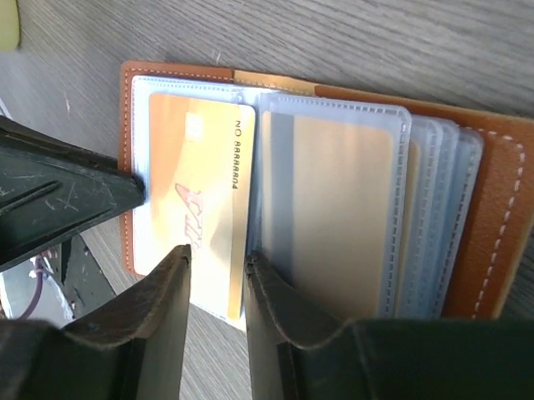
Would it be wrong to say the gripper is to the right of the leather at pixel (509,188) in the wrist camera image?
Yes.

Suppose the picture is shown in a mirror. Does the leather at pixel (509,188) then appear on the left?
Yes.

If the camera's view of one object were obstructed by the other after lining them up, which would be doing the obstructing, the leather at pixel (509,188) or the tan credit card at pixel (199,138)?
The leather.

If the tan credit card at pixel (199,138) were perfectly sharp in this shot, would any blur on the leather at pixel (509,188) come from it being behind the focus or in front of the focus?
In front of the focus.

